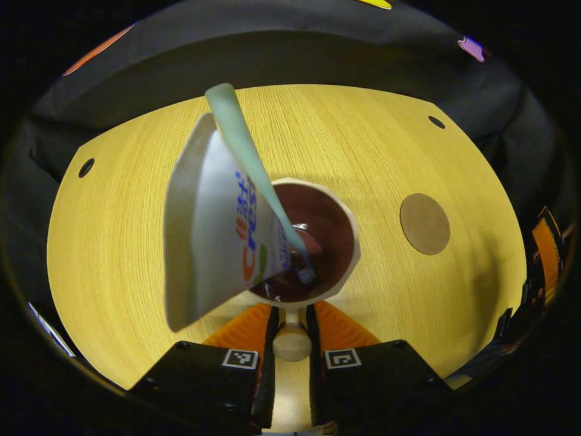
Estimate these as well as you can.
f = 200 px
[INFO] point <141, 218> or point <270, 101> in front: point <141, 218>
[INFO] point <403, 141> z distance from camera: 30 cm
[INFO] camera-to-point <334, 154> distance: 27 cm
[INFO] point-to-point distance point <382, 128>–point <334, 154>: 15 cm
